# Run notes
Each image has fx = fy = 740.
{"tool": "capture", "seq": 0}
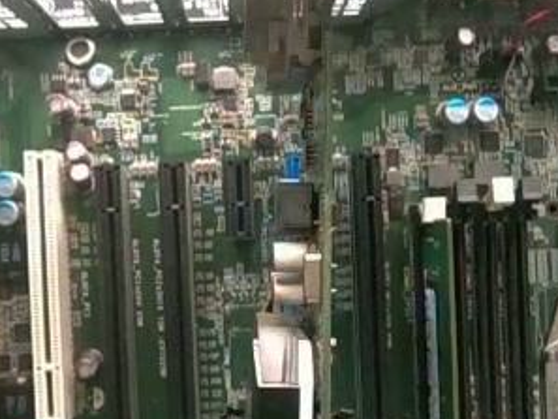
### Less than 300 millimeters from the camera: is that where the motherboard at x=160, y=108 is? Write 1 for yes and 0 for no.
1

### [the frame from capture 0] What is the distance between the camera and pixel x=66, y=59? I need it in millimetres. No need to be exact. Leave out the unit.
240

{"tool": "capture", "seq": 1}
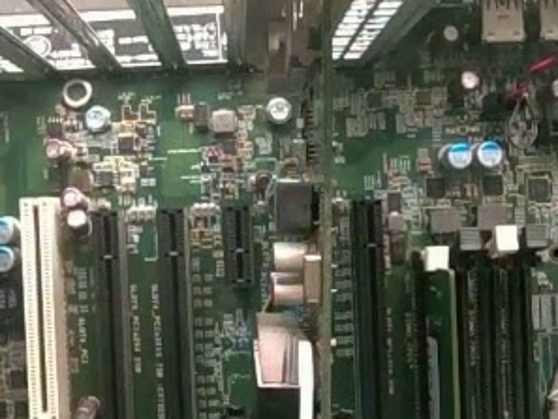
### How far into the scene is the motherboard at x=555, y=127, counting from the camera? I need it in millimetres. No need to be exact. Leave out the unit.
231

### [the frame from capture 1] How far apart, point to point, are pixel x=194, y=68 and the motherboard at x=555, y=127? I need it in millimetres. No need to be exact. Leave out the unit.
114

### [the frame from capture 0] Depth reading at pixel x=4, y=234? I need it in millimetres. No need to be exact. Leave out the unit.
237

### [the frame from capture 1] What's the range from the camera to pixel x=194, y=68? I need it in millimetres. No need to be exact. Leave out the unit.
237

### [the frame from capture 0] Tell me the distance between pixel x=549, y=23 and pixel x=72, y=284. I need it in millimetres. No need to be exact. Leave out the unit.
176

